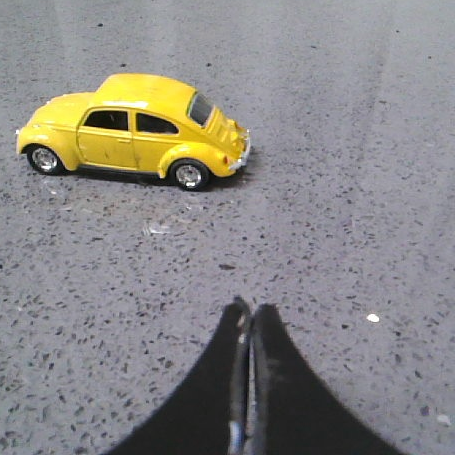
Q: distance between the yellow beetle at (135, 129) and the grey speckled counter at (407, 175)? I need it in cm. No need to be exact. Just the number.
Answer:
14
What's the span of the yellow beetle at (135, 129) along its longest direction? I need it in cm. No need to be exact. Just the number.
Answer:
11
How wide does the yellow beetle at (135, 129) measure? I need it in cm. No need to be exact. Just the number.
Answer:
5
